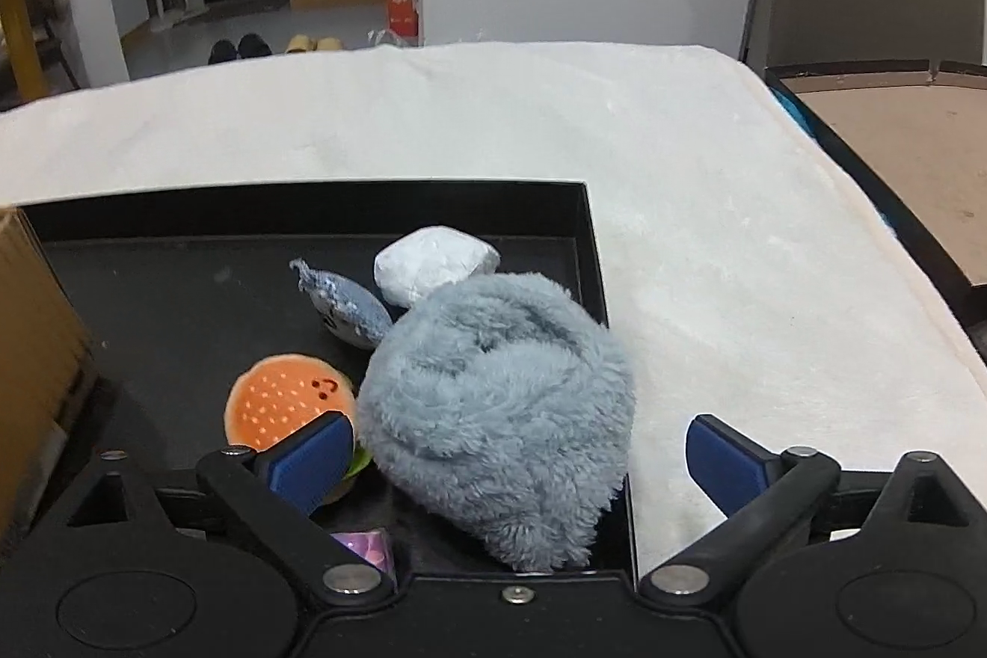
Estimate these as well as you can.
**For the black tray @ column 180, row 281 to come early in a sideways sweep across the picture, which side should the sweep start on, right or left?**
Left

**If the image were cropped to keep only x < width / 2, would the part of the black tray @ column 180, row 281 be cut out?**
No

